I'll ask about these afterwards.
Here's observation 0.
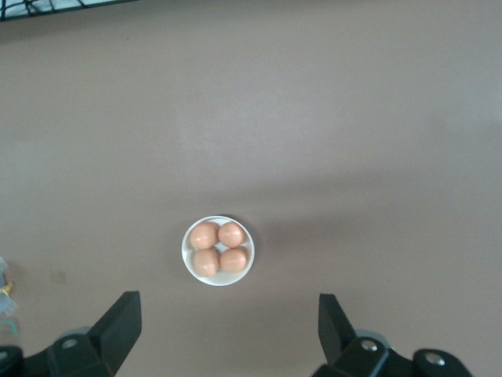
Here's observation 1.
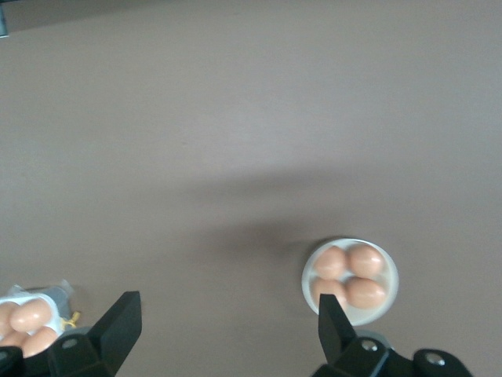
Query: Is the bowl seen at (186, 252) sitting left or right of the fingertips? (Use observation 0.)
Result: left
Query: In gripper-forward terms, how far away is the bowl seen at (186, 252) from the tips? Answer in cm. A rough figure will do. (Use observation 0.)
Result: 34
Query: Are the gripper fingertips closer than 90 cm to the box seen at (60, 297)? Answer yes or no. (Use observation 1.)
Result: Yes.
